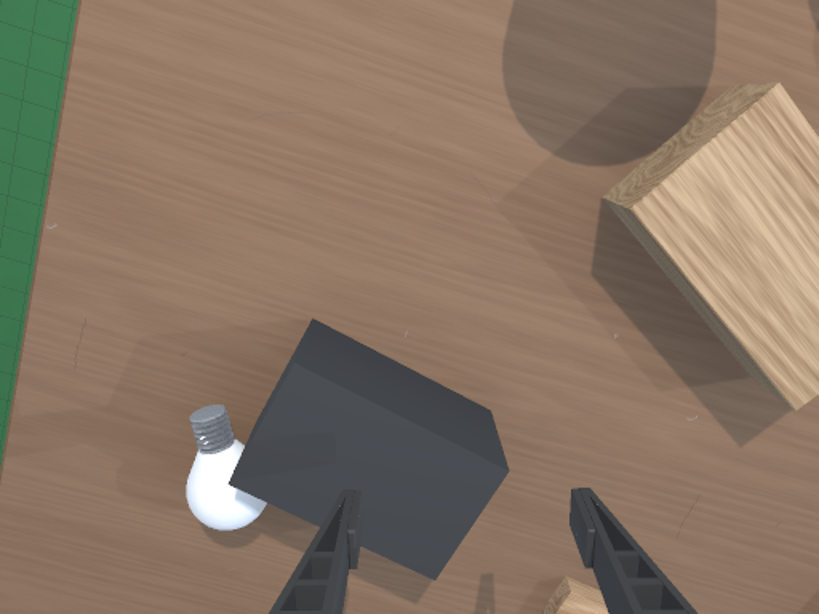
**Which is closer, the block located at (373, 448) or the bulb located at (216, 472), to the gripper fingertips?**
Of the bulb located at (216, 472) and the block located at (373, 448), the fingertips are closer to the block.

**How big is the sideways gap from the hand to the block located at (739, 231), and which way?**
The arm's lateral step to align the jaws with the block located at (739, 231) is 9.1 cm to the right.

**From the fingertips, how far forward (along the gripper axis) is the point at (159, 427)?**
The gripper's remaining advance to be level with the point at (159, 427) is 9.1 cm.

